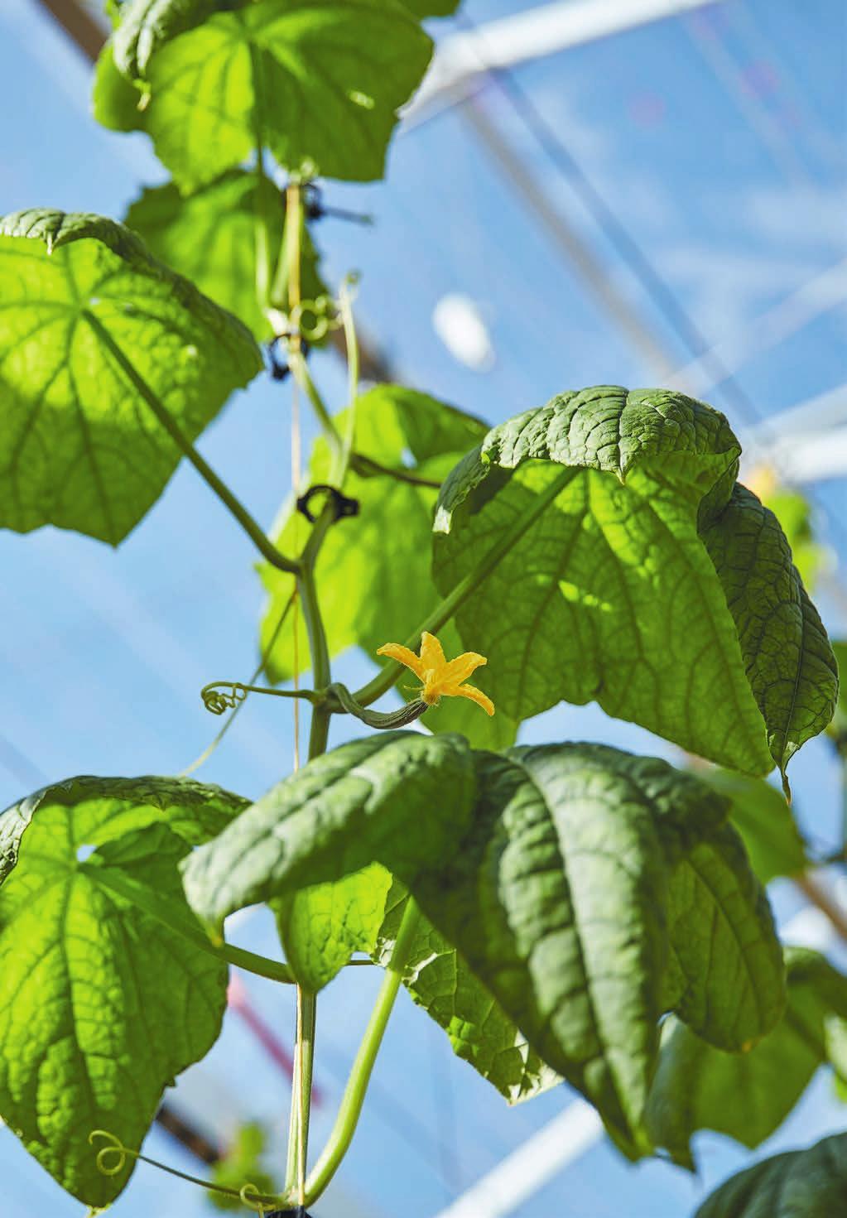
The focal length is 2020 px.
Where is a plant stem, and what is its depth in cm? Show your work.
Position in the image: (363, 1060)
Opposite edges: (310, 1204), (417, 907)
Span in pixels = sqrt((417 - 310)^2 + (1204 - 907)^2) = 316 px
True span ≈ 11.1 cm
Distance = focal length * true span / span in pixels = 2020 * 11.1 / 316 = 71.0 cm
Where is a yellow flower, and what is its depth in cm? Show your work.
Position in the image: (440, 671)
Opposite edges: (382, 643), (493, 703)
Span in pixels = sqrt((493 - 382)^2 + (703 - 643)^2) = 126 px
True span ≈ 4.5 cm
Distance = focal length * true span / span in pixels = 2020 * 4.5 / 126 = 72.1 cm
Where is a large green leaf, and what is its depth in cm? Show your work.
Position in the image: (536, 893)
Opposite edges: (268, 796), (780, 980)
Span in pixels = sqrt((780 - 268)^2 + (980 - 796)^2) = 544 px
True span ≈ 16.4 cm
Distance = focal length * true span / span in pixels = 2020 * 16.4 / 544 = 60.9 cm
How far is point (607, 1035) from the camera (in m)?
0.560
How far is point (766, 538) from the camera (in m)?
0.725
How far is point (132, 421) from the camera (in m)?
0.952
